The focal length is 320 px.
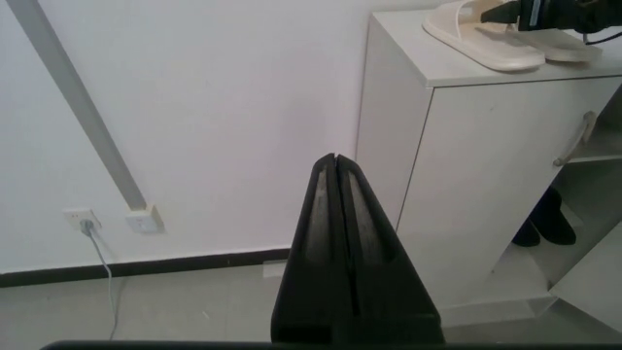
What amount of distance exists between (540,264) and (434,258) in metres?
0.37

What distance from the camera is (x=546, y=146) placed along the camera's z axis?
1.311 feet

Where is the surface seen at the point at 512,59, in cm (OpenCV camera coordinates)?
(21.1, -12.2, 31.9)

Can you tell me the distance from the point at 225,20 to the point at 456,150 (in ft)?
1.29

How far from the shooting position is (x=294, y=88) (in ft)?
1.89

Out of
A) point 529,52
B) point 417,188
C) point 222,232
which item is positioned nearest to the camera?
point 529,52

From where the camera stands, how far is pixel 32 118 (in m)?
0.55

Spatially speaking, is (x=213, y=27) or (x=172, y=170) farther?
(x=172, y=170)

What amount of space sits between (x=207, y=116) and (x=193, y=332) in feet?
1.76

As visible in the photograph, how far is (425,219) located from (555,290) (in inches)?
19.07

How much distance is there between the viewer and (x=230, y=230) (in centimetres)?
79.7

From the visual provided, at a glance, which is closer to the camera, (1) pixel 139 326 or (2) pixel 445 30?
(2) pixel 445 30

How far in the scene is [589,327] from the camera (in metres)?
0.80

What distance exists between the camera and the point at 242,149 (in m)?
0.64

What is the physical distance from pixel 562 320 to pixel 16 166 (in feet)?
4.31

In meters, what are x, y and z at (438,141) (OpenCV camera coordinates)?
(0.154, -0.044, 0.369)

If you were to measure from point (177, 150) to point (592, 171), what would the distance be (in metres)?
0.80

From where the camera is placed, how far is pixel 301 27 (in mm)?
515

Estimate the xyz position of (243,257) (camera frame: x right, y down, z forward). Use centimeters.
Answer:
(-17.4, 21.4, 86.0)

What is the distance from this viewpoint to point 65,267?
0.82 metres

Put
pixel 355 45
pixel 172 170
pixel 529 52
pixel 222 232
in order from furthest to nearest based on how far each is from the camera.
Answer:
1. pixel 222 232
2. pixel 172 170
3. pixel 355 45
4. pixel 529 52

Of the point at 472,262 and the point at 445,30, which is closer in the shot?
the point at 445,30

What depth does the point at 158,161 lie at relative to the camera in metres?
0.64
